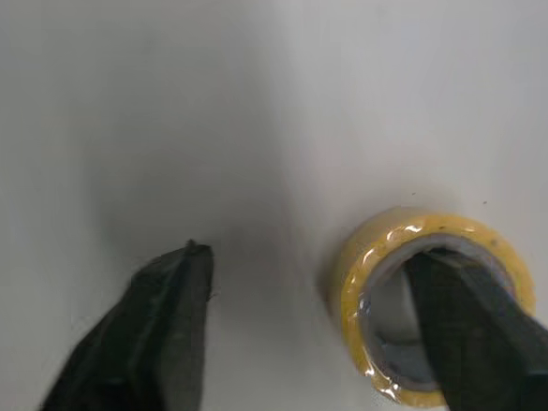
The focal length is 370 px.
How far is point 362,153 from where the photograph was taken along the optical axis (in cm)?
9.8

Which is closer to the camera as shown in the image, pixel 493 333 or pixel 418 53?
pixel 493 333

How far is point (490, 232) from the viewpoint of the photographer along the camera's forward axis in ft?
0.28

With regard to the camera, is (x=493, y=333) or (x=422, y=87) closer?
(x=493, y=333)

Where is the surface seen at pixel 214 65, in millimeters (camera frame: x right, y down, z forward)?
(-15, -36, 94)

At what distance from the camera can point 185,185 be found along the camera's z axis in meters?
0.10

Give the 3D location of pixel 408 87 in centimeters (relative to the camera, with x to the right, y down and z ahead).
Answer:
(3.6, -3.1, 9.7)

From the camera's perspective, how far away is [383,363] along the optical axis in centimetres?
9.1

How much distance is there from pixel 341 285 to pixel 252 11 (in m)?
0.07

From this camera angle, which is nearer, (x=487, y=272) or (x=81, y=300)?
(x=487, y=272)

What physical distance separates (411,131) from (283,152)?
3.5cm

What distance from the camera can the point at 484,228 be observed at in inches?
3.42

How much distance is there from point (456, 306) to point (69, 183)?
96mm

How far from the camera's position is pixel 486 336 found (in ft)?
0.21

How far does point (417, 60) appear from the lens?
0.315 feet

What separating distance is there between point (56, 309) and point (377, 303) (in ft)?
0.28

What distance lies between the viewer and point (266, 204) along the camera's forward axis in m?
0.10

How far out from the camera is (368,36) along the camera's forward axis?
95mm

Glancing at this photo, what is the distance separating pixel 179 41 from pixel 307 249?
63mm

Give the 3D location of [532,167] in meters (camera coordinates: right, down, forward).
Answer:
(0.072, -0.011, 0.100)

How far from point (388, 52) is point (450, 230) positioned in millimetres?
48
